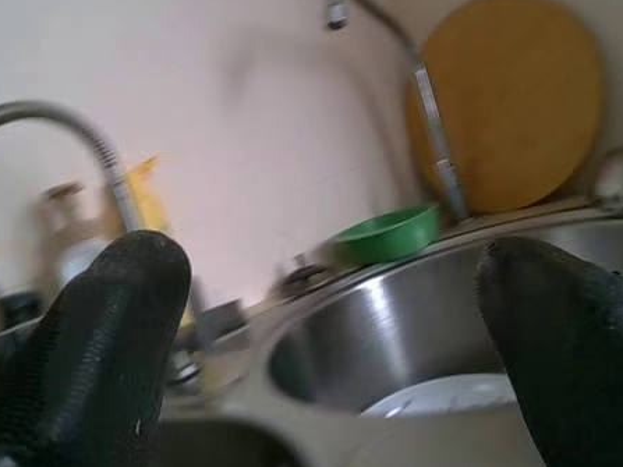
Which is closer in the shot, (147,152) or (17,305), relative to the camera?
(17,305)

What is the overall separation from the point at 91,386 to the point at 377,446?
27.5 centimetres

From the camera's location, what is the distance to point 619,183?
0.594 metres

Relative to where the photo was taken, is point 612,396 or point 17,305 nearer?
point 612,396

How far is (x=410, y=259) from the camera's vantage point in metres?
0.679

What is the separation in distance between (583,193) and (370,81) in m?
0.335

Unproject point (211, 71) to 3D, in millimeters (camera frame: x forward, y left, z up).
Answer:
(701, 126, 204)

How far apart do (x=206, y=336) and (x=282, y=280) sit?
158 millimetres

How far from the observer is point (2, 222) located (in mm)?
535

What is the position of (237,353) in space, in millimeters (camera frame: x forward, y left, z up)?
(545, 70, -112)

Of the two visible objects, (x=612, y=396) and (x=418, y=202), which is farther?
(x=418, y=202)

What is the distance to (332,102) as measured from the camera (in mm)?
801

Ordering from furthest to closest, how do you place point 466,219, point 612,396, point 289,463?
point 466,219, point 289,463, point 612,396

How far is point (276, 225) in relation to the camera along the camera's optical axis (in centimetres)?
72.3

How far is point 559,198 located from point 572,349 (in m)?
0.698

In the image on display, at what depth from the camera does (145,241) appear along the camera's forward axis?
9.3 centimetres

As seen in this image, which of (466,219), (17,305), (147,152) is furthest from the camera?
(466,219)

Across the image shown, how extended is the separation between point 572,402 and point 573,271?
0.018m

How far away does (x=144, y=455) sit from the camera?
8.2 centimetres

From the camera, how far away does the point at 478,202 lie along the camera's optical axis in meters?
0.786

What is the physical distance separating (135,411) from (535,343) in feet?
0.188

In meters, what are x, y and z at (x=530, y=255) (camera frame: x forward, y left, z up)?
(0.091, -0.035, -0.003)

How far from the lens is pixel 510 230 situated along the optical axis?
25.59 inches
